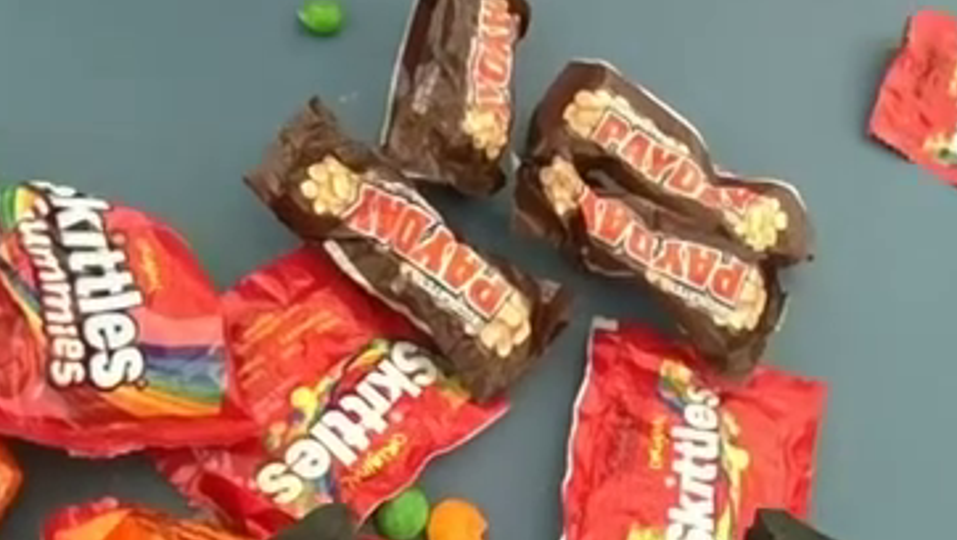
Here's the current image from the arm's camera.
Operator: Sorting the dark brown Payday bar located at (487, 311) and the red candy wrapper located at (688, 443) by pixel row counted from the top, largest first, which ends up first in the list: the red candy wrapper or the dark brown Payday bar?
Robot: The red candy wrapper.
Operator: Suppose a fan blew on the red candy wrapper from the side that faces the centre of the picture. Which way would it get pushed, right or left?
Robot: Right.
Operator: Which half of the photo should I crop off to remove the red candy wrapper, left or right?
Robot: Right.
